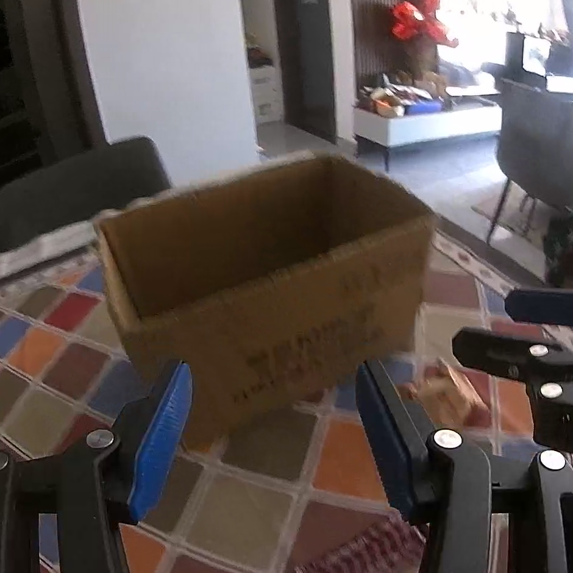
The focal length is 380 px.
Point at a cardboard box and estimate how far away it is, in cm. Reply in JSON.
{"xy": [278, 318], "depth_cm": 22.9}
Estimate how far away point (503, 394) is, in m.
0.282
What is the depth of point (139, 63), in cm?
113.3
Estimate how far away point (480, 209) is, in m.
1.934
